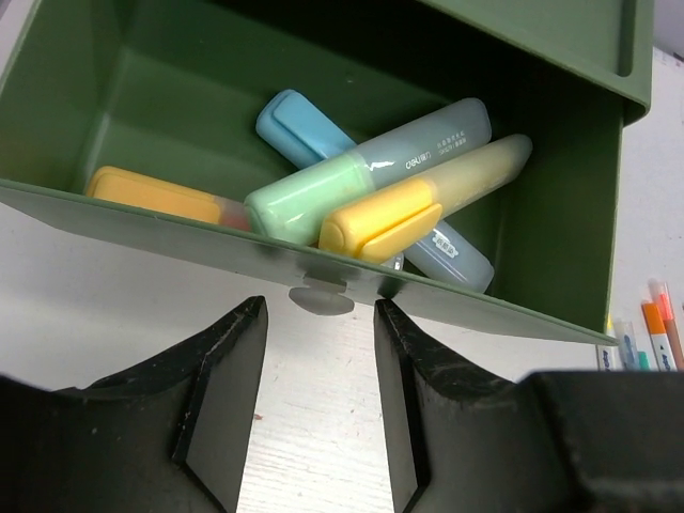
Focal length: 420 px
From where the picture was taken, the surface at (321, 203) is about 15.4 cm away.
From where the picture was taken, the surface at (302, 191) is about 15.2 cm away.
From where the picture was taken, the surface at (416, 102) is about 20.0 cm away.
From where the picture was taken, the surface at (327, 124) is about 17.3 cm away.
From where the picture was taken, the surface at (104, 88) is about 15.6 cm away.
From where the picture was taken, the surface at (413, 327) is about 11.3 cm away.
